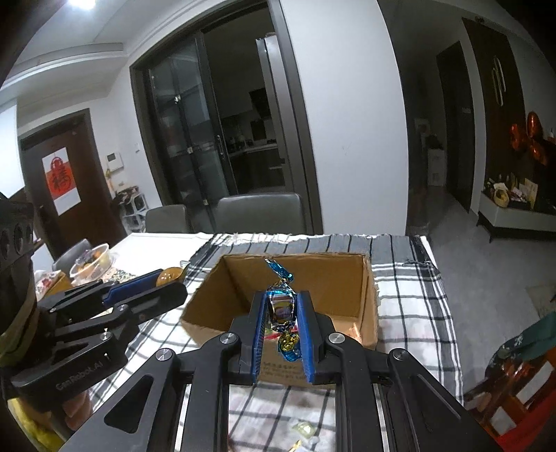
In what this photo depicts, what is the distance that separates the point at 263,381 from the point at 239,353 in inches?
11.06

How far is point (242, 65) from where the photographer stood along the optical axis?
8.842 ft

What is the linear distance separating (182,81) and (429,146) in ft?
11.052

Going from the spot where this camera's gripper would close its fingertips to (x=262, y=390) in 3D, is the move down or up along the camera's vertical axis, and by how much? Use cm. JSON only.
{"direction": "down", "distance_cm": 20.1}

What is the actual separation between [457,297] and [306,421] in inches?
56.60

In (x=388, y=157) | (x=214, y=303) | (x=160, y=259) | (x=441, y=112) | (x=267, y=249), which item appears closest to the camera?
(x=214, y=303)

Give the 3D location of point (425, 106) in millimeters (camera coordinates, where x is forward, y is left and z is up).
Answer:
(2270, -2241, 2066)

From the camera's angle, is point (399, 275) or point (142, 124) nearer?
point (399, 275)

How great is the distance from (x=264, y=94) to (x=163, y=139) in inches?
84.60

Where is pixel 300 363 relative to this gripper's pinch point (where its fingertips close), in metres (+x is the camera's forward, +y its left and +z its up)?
(0.082, -0.020, -0.102)

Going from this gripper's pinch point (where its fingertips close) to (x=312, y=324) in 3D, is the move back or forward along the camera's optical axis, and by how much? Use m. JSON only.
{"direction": "back", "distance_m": 0.040}

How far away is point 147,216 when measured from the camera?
1.011 m

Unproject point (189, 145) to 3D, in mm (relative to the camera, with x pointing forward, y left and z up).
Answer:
(1630, 807, 822)

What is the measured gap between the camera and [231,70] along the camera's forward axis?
2786 mm

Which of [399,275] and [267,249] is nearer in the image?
[399,275]

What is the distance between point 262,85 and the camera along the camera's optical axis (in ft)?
9.350

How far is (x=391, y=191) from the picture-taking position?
1.213 metres

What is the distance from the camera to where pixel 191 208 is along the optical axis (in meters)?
2.016

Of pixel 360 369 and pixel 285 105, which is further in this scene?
pixel 285 105

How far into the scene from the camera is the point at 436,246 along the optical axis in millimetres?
1539

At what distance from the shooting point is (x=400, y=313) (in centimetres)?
34.7

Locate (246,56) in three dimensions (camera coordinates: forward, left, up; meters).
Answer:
(2.592, 0.583, 3.068)

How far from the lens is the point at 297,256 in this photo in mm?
319

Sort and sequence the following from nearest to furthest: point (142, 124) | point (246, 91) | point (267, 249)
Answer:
point (267, 249) → point (142, 124) → point (246, 91)

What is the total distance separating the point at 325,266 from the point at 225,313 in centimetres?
18.7

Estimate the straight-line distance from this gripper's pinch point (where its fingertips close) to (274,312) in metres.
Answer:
0.013

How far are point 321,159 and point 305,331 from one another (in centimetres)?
132.4
